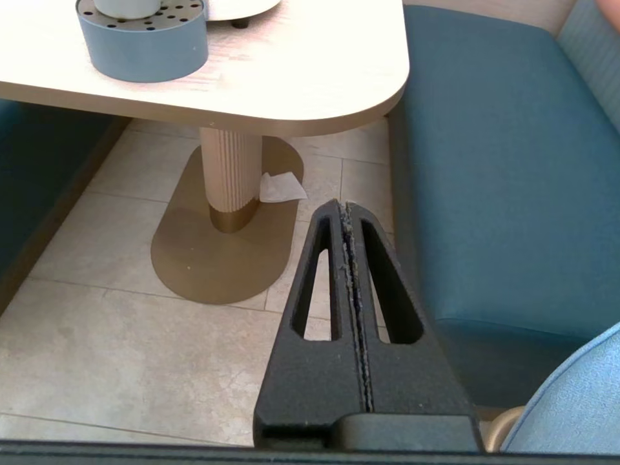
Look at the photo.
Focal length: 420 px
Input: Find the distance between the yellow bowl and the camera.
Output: I can't answer that: there isn't a yellow bowl in the photo.
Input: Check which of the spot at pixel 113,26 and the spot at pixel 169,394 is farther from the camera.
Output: The spot at pixel 169,394 is the farther one.
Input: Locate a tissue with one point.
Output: 282,188
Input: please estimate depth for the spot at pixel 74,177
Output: The camera is 1.179 m from the spot at pixel 74,177.
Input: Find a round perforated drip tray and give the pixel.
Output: 142,39
